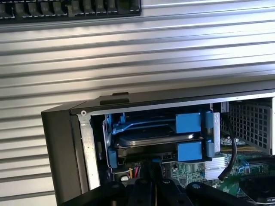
Q1. Report the point-to-point distance between the point at x=239, y=148 and the disk near x=156, y=139. Give it in mm. A rough figure will do. Reply in plain English.
A1. 146 mm or so.

Q2. Find the real distance, not the image one, between the point at x=131, y=12 and the point at x=27, y=62. Give it in mm. A rough figure will do. Reply in plain English.
A2. approx 214 mm

Q3. If I'm looking through this camera, how far away is the disk near x=156, y=139? Give it in mm. A rough figure will do. Reply in plain English.
A3. Its depth is about 187 mm.

Q4. The point at x=27, y=62: more than 200 mm from the lens or not? Yes or no?
A4. yes

